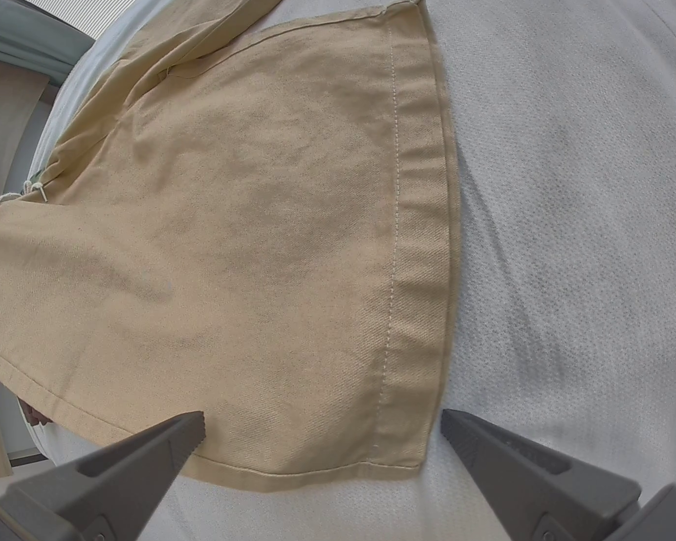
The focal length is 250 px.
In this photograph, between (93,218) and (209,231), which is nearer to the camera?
(209,231)

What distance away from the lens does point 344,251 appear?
0.101 meters

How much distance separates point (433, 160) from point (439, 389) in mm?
87

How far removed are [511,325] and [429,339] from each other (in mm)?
30

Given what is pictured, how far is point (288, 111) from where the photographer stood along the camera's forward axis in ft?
0.393

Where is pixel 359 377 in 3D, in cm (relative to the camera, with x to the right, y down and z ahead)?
(0.9, 3.9, 8.9)

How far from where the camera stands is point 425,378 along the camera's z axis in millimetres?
86

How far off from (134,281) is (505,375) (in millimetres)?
212

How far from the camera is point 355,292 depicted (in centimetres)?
9.7

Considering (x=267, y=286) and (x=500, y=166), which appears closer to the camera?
(x=500, y=166)

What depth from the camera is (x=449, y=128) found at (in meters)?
0.093

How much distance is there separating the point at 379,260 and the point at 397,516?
110 mm

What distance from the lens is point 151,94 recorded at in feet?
0.499

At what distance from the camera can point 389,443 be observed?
0.281 feet

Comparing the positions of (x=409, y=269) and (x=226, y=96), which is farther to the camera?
(x=226, y=96)

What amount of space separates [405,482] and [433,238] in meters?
0.097

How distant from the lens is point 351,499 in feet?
0.282

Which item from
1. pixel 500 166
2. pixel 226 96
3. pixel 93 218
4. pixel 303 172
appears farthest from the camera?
pixel 93 218

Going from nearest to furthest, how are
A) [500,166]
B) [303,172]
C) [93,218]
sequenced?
[500,166] → [303,172] → [93,218]

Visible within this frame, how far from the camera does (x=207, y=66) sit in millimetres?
148

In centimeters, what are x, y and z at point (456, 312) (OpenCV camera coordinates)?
(4.3, 1.5, 8.7)

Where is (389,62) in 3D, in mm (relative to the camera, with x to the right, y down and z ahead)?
(26, -101, 103)

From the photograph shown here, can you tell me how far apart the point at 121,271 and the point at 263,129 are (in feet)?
0.454
